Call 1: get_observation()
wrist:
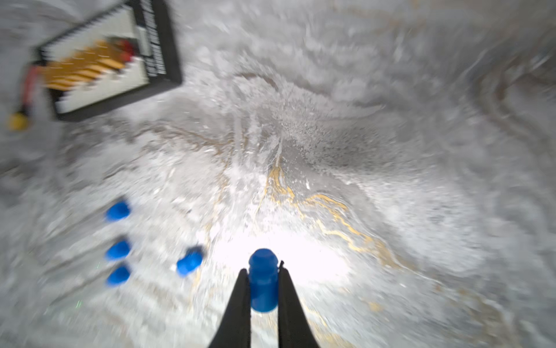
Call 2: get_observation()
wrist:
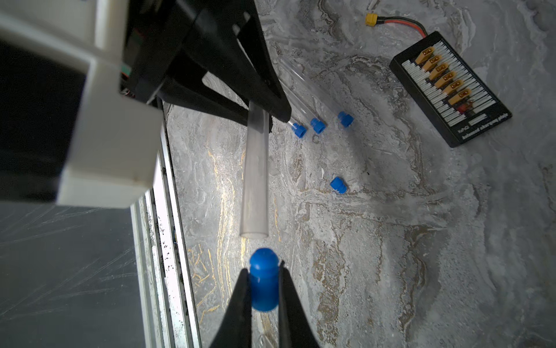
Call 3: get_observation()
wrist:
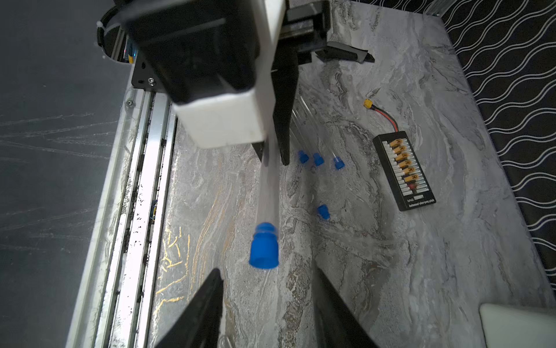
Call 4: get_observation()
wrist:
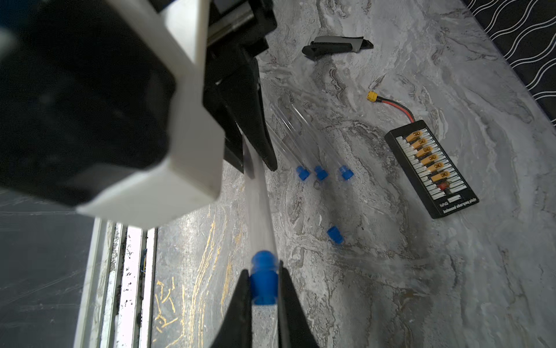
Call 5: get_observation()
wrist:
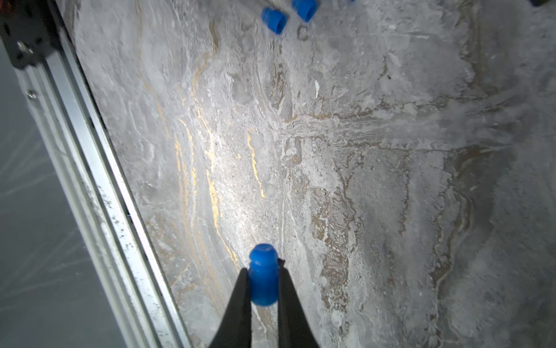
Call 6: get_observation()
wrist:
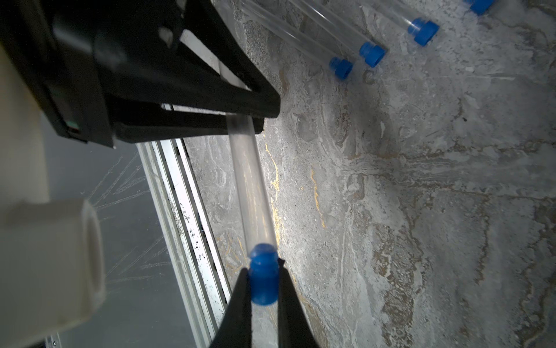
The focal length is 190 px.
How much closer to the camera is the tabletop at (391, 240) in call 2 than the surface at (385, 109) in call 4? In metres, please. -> 0.11 m
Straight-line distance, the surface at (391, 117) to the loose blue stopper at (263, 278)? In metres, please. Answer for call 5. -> 0.17 m
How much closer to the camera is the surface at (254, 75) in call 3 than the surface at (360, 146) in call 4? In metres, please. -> 0.28 m
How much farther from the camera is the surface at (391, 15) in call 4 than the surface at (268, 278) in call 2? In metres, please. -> 0.39 m
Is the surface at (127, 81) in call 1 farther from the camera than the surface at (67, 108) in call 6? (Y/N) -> Y
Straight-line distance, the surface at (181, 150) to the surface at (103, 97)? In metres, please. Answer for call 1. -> 0.09 m
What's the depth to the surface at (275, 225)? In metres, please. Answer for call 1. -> 0.17 m
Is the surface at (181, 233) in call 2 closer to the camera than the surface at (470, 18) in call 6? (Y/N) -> N
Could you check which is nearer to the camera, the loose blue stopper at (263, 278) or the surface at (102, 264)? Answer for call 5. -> the loose blue stopper at (263, 278)
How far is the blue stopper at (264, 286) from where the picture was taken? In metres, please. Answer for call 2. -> 0.08 m
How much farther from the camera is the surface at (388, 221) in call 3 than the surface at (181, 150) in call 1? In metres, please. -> 0.17 m
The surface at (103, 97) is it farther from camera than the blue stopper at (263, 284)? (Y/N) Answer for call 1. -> Y
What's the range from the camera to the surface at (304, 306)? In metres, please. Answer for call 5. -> 0.08 m
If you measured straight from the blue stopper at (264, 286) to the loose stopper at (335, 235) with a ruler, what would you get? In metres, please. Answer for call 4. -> 0.22 m
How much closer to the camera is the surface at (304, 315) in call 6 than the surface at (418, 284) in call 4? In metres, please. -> 0.20 m
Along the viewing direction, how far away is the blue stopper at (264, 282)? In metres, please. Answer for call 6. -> 0.08 m
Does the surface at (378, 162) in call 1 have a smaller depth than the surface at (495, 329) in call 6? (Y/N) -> Y
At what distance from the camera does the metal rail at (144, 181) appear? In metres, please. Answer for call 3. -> 0.30 m
